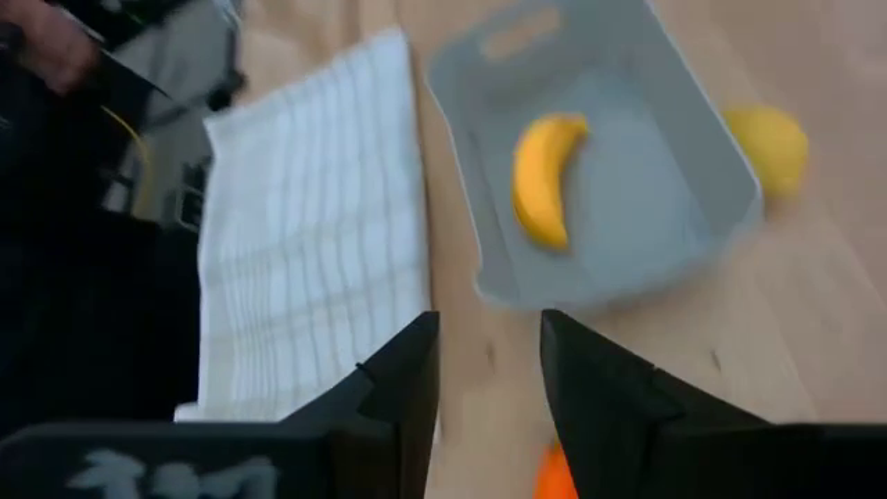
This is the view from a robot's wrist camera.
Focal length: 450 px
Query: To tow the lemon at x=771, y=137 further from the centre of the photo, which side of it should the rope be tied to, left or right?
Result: right
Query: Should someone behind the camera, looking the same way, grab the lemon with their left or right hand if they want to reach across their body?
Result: left
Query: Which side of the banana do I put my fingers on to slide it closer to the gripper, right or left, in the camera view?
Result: right
